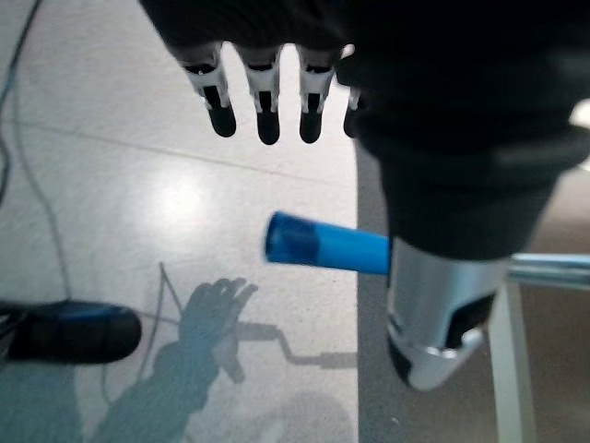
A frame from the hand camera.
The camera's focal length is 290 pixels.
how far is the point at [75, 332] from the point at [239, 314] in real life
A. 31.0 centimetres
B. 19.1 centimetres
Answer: B. 19.1 centimetres
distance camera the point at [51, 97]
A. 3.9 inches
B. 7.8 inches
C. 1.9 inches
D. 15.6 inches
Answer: D. 15.6 inches
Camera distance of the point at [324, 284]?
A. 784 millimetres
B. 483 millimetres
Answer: B. 483 millimetres
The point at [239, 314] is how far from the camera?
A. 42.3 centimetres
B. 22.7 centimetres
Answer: A. 42.3 centimetres
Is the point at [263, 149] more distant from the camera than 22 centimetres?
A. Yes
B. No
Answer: A. Yes
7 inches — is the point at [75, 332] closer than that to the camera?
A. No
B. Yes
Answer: A. No
